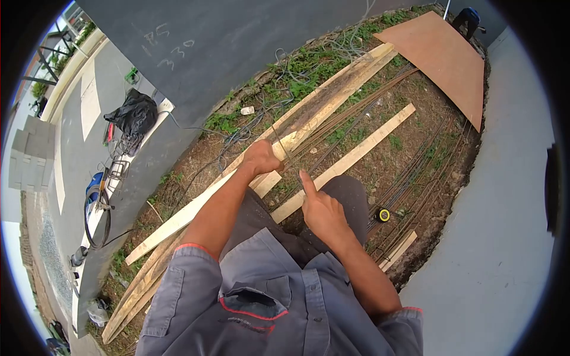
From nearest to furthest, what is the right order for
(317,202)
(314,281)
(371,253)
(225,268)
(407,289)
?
(314,281) → (317,202) → (225,268) → (407,289) → (371,253)

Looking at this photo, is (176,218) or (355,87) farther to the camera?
(355,87)

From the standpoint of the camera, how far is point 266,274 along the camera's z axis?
445 millimetres

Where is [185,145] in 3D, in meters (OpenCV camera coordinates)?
(-0.466, -0.216, 0.798)

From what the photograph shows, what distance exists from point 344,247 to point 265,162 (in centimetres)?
26.9

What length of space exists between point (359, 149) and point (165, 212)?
105.5cm

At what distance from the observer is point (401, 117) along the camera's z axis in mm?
832

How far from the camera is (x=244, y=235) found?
1.778 ft

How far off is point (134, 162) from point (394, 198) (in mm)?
1235

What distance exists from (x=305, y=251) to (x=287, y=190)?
1.219 ft

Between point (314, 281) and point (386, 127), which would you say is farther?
point (386, 127)

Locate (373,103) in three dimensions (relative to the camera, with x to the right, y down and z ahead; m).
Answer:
(0.538, -0.492, 0.868)

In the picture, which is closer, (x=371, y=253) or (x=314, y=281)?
(x=314, y=281)

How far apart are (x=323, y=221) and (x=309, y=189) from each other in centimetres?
7.6

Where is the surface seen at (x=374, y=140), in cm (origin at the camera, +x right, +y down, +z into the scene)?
(47.7, -24.6, 81.2)

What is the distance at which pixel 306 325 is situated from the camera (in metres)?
0.201

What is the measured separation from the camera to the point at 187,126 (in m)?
0.700

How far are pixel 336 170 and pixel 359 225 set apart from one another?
33.3 cm

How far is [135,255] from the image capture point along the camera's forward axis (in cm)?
73.9

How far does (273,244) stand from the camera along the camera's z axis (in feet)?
1.645

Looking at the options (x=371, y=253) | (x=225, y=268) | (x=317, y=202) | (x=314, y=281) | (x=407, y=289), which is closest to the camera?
(x=314, y=281)

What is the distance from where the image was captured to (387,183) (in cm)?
84.6

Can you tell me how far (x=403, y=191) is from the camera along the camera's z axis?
2.730ft
